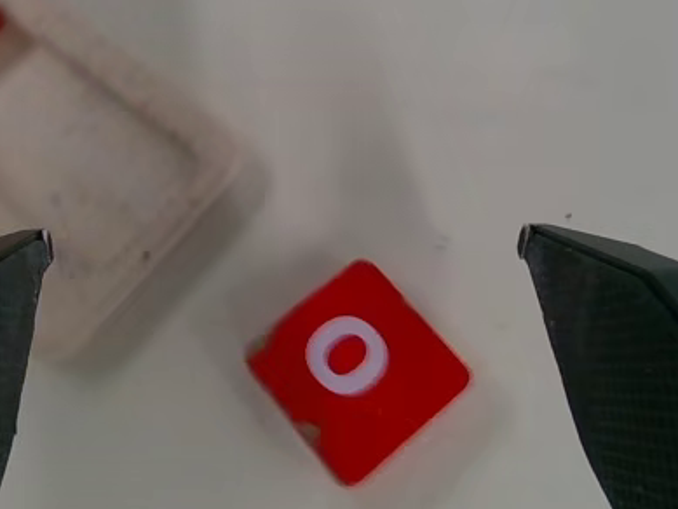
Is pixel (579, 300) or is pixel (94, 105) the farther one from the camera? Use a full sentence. Comparing pixel (579, 300) with pixel (94, 105), the object at greater depth is pixel (94, 105).
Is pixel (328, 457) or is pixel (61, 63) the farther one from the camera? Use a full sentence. Comparing pixel (328, 457) with pixel (61, 63), the object at greater depth is pixel (61, 63).
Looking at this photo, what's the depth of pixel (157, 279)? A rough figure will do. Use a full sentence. The picture puts pixel (157, 279) at a depth of 15 cm.
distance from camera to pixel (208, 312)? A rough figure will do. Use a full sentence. The scene depth at pixel (208, 312) is 14 cm.
